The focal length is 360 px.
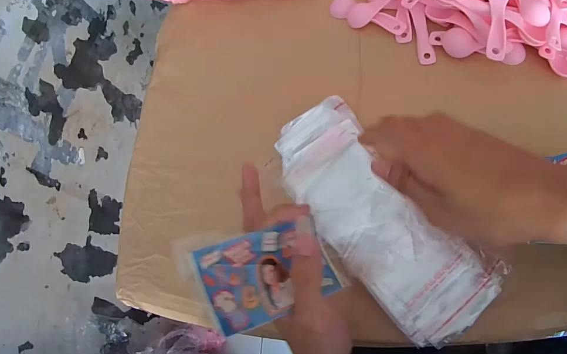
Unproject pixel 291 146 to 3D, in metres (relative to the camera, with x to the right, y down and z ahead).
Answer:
(0.008, -0.033, 0.383)

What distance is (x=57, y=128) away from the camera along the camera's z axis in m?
0.81

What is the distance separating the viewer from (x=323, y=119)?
37.6 centimetres

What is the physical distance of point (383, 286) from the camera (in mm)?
284

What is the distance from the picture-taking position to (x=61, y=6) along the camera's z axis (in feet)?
2.47

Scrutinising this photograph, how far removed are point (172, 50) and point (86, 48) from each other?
53.6 cm

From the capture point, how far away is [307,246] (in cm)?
21.8

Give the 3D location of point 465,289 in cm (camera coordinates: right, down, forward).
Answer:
(14.0, 9.4, 25.2)

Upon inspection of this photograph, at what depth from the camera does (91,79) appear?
2.957ft

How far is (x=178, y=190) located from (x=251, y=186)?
0.658ft

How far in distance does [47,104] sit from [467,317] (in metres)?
0.97

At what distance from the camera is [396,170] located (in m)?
0.23

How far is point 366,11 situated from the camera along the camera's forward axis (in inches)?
15.43

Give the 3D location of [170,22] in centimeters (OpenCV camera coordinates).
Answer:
(-20.7, -25.8, 56.8)

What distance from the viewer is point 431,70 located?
1.180 ft

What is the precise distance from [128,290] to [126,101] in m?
0.74
